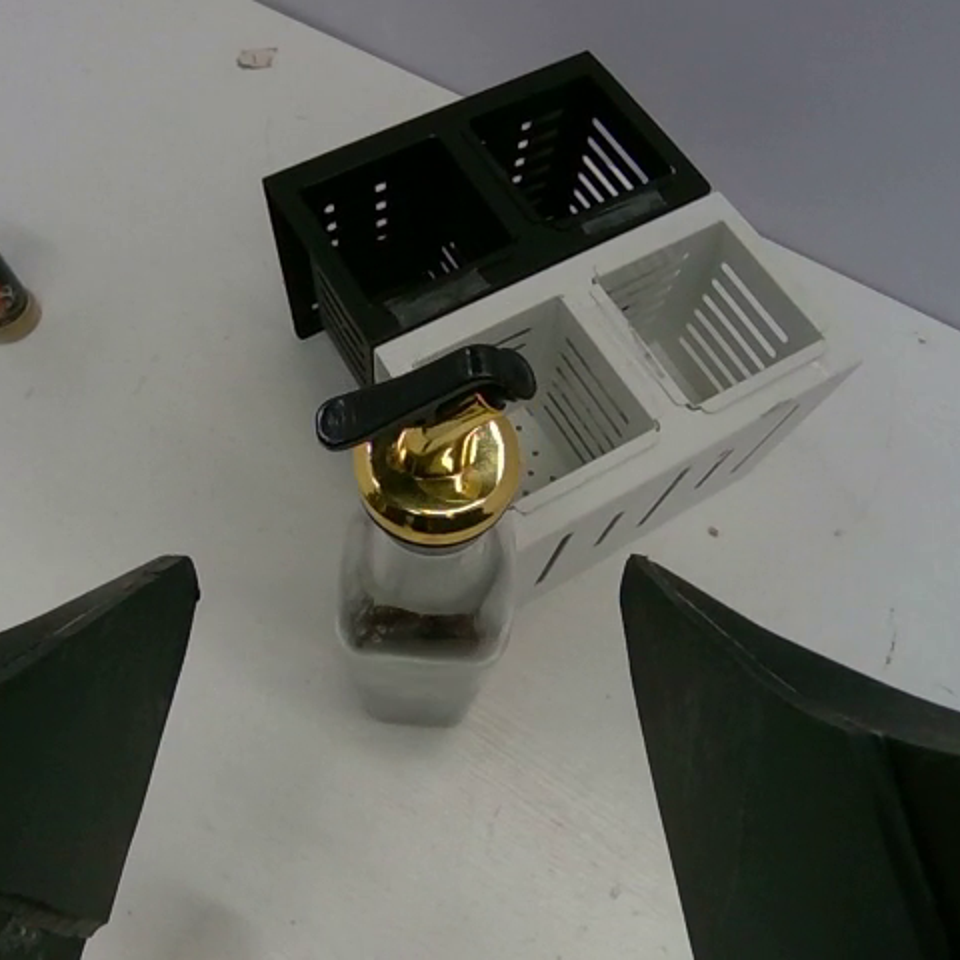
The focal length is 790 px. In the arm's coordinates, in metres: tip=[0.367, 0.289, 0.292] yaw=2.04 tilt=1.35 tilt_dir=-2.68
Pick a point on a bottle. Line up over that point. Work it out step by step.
Bottle: pixel (431, 601)
Spot straight below the gripper: (409, 765)
Error right in the image ≈ 0.006 m
Error up in the image ≈ 0.017 m
Image right, in the arm's axes = (cos(yaw), sin(yaw)) = (cos(2.04), sin(2.04)) = (-0.452, 0.892)
Image up, in the arm's axes = (-sin(yaw), cos(yaw)) = (-0.892, -0.452)
Move = error right · image right + error up · image up = 0.006 · (-0.452, 0.892) + 0.017 · (-0.892, -0.452) = (-0.018, -0.002) m
Goal = tip + move = (0.367, 0.289) + (-0.018, -0.002) = (0.349, 0.287) m
Distance to move = √((-0.018)² + (-0.002)²) = 0.018 m
Lined up before moving (within 0.02 m)? 0.018 < 0.02, so yes
